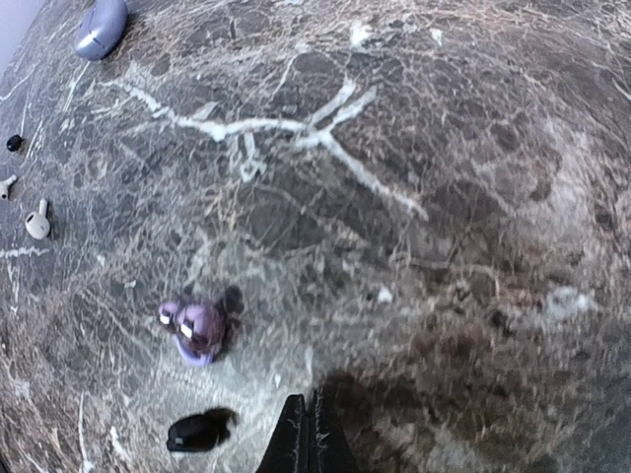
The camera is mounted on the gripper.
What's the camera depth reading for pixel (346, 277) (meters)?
0.102 metres.
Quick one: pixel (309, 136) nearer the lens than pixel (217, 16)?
Yes.
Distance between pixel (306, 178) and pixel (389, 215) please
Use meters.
0.031 metres.
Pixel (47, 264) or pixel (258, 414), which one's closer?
Pixel (258, 414).
